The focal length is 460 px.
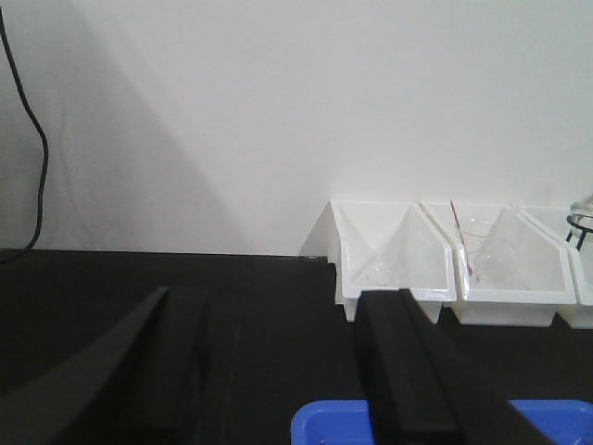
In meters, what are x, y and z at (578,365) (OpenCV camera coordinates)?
(0.372, 0.206, 0.588)

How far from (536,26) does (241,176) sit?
20.90 inches

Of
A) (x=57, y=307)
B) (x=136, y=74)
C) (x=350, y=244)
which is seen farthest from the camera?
(x=350, y=244)

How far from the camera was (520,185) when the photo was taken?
0.817 m

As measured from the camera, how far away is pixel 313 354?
0.595m

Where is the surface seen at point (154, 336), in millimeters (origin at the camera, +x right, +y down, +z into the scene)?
(-27, 27, 94)

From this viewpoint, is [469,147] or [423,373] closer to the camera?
[423,373]

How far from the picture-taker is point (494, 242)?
2.673ft

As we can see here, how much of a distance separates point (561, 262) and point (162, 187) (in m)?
0.634

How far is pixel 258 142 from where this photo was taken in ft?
2.568

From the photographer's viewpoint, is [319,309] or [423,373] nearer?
[423,373]

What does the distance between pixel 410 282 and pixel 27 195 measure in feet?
2.202

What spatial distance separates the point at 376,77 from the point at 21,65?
0.567 metres

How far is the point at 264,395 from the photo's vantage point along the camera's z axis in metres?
0.528

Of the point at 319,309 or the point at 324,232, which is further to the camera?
the point at 324,232

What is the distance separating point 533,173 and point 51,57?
0.827 meters

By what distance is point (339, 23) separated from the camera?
71.8cm

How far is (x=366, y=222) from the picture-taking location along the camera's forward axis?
82.7cm

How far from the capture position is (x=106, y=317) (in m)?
0.655

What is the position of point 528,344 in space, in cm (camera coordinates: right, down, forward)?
(32.9, 19.1, 62.8)

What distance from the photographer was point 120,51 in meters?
0.727

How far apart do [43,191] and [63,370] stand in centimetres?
82.2

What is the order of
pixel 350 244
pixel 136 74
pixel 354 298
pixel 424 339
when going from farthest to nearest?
pixel 350 244, pixel 136 74, pixel 354 298, pixel 424 339
